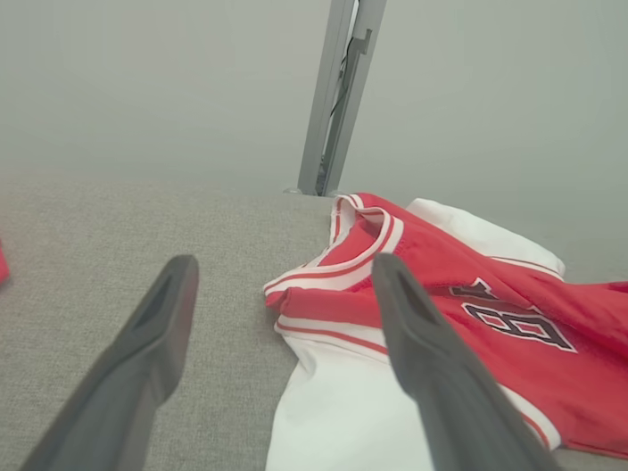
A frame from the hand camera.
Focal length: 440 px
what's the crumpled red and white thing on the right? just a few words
a sports jersey
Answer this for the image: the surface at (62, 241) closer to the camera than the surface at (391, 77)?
Yes.
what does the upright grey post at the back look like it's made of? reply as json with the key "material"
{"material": "metal"}
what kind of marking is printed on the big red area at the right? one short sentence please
it has blocky dark characters with white outlines.
